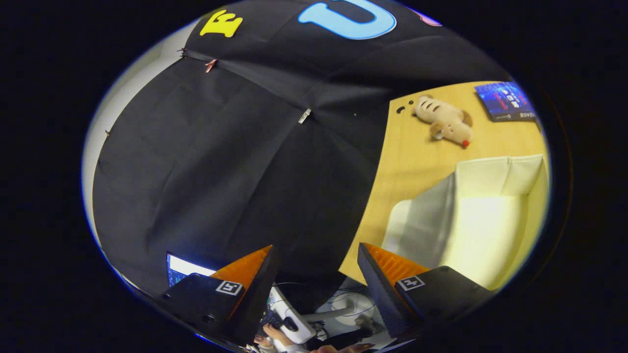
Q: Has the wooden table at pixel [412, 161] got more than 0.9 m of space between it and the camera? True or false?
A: False
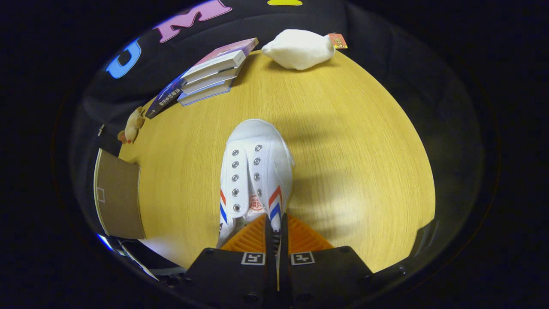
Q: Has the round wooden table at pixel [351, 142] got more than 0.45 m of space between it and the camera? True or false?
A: False
